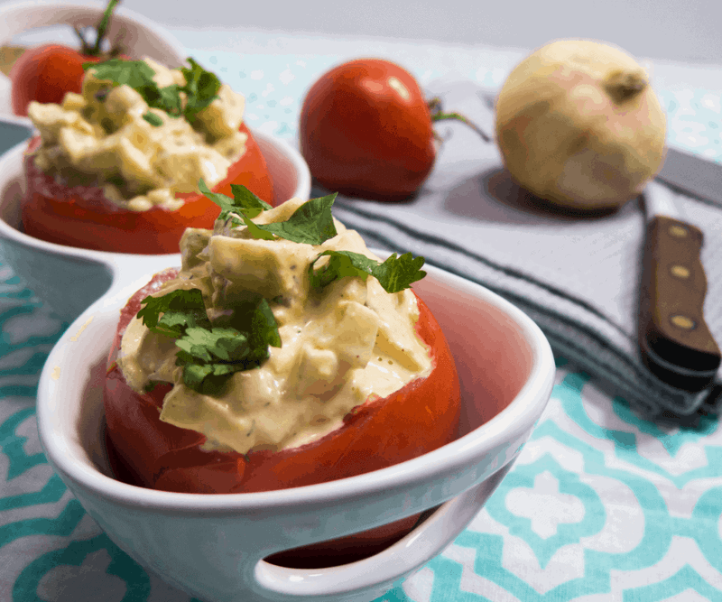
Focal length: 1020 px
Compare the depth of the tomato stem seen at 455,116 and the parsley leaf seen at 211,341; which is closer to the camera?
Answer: parsley leaf
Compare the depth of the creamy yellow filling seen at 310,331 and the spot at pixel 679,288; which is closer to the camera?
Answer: creamy yellow filling seen at 310,331
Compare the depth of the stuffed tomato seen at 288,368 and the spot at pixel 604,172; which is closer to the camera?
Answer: stuffed tomato seen at 288,368
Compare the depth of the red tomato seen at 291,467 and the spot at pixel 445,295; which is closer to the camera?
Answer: red tomato seen at 291,467
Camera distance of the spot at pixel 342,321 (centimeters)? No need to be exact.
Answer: 23
